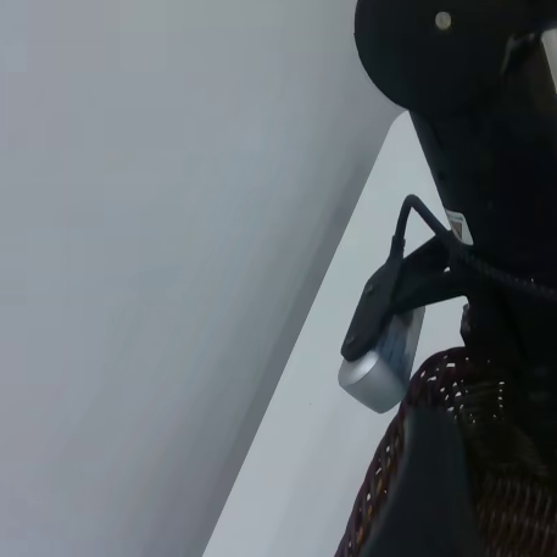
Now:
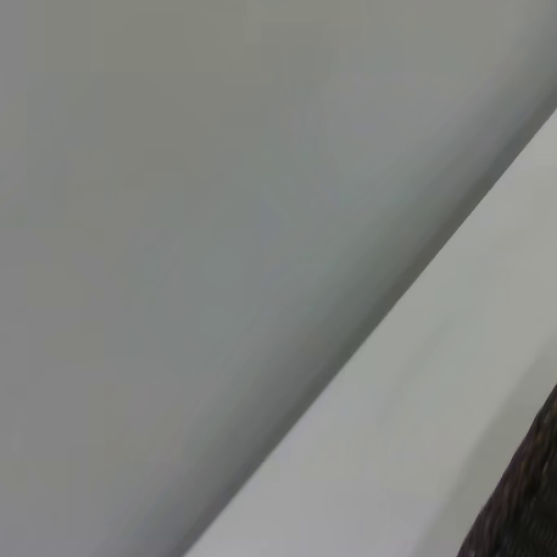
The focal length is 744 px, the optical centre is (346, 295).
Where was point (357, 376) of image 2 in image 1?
out of view
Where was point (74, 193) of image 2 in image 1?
out of view
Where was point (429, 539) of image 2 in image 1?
out of view
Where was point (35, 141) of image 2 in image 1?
out of view
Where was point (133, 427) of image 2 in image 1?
out of view
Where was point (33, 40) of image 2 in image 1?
out of view
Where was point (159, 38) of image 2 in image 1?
out of view
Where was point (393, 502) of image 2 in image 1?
out of view
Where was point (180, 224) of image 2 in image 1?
out of view
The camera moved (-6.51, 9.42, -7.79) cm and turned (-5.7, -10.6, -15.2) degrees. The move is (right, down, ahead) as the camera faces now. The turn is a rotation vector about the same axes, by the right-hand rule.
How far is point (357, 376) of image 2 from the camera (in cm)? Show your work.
Match in image 1: out of view, so can't triangulate
Depth ≈ 71.9 cm
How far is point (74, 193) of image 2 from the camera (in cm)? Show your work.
Match in image 1: out of view, so can't triangulate
Depth ≈ 52.1 cm
